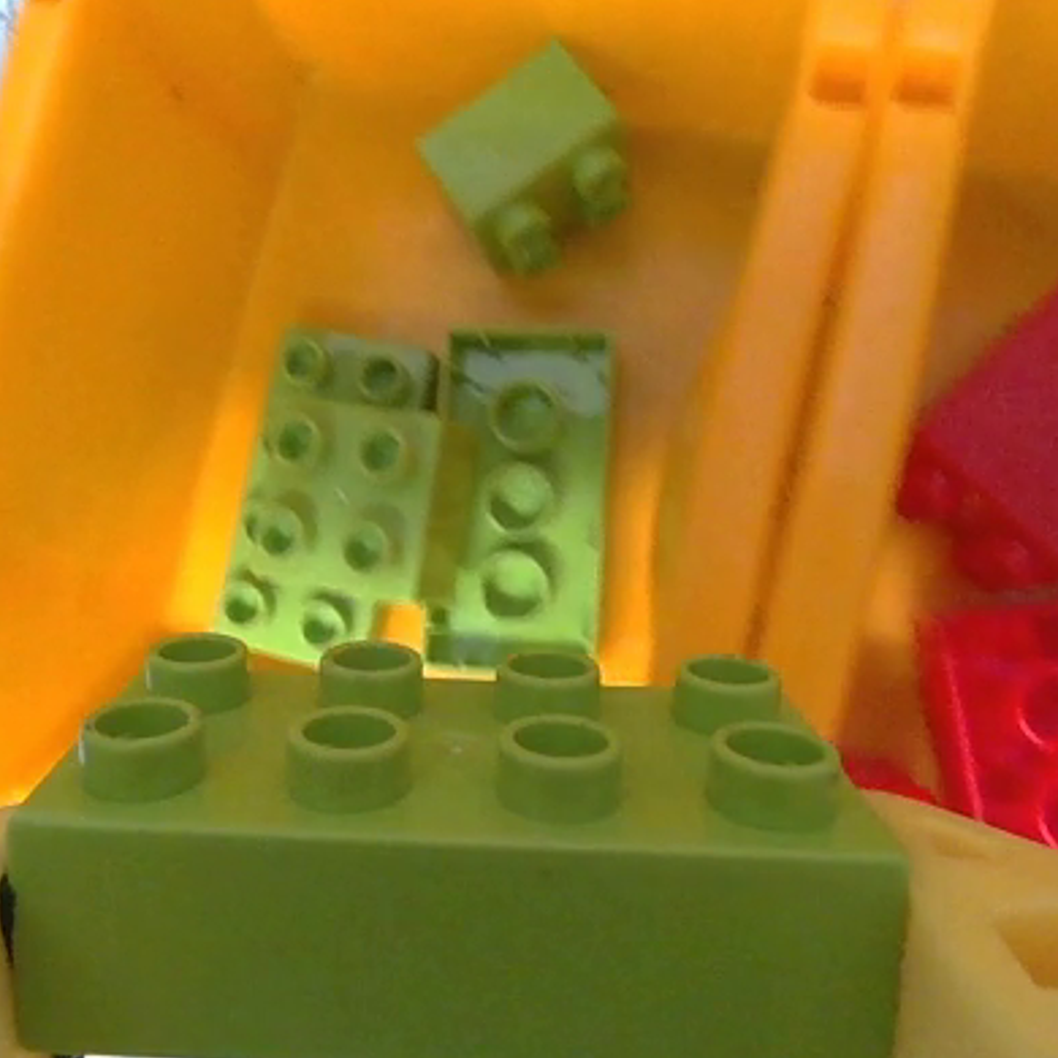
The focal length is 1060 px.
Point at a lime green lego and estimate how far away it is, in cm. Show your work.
Position in the image: (549, 877)
Edge pixels: (8, 834), (907, 887)
Apparent span = sqrt((907 - 8)^2 + (887 - 834)^2) = 901 px
Physical span ≈ 6.2 cm
Depth = focal length * physical span / apparent span = 1060 * 6.2 / 901 = 7.3 cm
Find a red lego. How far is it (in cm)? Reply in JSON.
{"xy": [1056, 722], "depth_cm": 16.1}
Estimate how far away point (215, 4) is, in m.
0.185
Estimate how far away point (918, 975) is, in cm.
7.2
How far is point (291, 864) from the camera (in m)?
0.073
